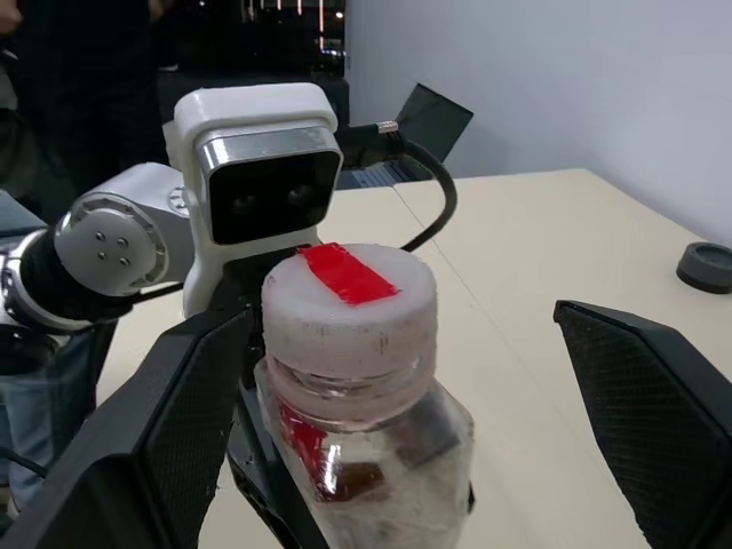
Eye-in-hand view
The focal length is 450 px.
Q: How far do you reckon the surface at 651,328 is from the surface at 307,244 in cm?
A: 11.5 cm
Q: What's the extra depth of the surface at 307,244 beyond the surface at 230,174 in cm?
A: 4.7 cm
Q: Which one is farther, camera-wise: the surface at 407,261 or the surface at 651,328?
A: The surface at 407,261
